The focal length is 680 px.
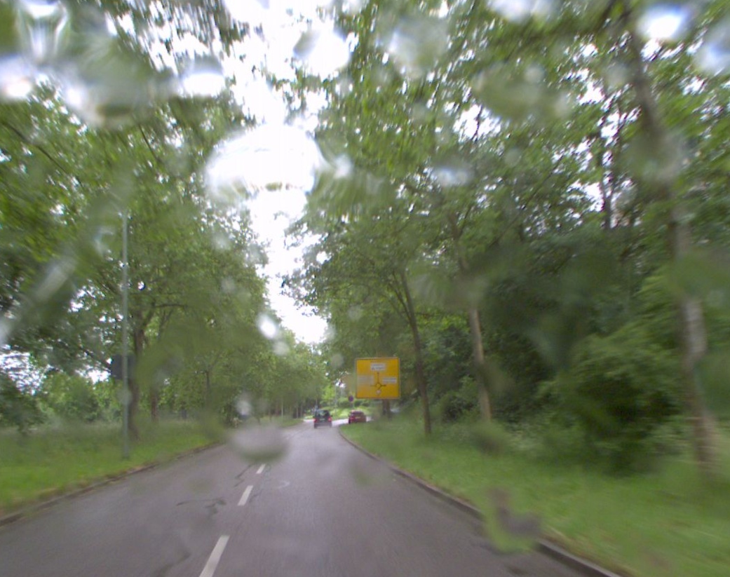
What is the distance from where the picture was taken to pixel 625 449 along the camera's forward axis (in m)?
12.5

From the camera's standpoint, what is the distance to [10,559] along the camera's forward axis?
6880mm

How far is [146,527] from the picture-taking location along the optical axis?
884 centimetres

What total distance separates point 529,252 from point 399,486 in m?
8.74

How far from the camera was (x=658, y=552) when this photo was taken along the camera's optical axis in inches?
244

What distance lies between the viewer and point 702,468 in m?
8.77

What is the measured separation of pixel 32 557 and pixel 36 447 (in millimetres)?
14735

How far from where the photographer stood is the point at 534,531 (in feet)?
26.5

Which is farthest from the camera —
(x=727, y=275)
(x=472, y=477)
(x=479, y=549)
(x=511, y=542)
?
(x=727, y=275)

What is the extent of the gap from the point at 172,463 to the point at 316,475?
7.56m

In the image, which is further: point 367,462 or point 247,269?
point 247,269

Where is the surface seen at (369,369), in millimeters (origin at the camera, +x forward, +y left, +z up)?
(42590, -194, -5074)

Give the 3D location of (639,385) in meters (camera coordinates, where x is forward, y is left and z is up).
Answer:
(12.56, -4.82, -1.75)

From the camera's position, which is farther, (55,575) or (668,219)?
(668,219)

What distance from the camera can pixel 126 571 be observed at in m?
6.21

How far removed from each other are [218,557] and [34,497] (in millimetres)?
6025

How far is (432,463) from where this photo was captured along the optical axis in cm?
1612

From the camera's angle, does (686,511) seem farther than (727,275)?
No

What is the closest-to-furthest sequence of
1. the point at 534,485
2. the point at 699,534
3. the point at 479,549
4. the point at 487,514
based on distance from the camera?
the point at 699,534, the point at 479,549, the point at 487,514, the point at 534,485

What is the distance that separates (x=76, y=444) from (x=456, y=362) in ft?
72.4

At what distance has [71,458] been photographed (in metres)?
19.9

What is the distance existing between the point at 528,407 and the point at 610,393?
30.6ft

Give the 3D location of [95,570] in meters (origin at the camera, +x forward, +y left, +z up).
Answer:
(6.33, 2.75, -2.81)
